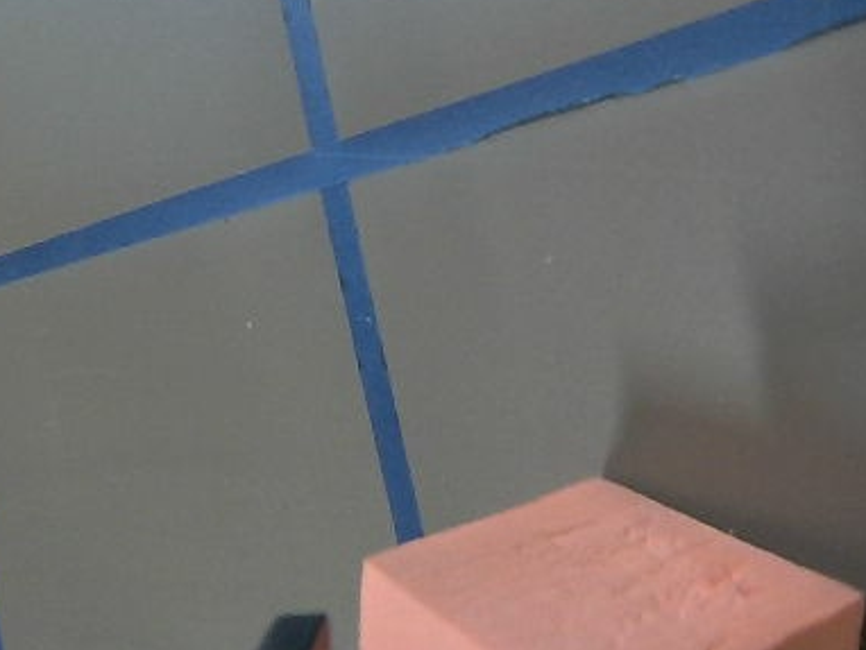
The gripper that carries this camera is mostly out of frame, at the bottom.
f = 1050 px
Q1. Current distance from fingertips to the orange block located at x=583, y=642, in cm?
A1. 0.9 cm

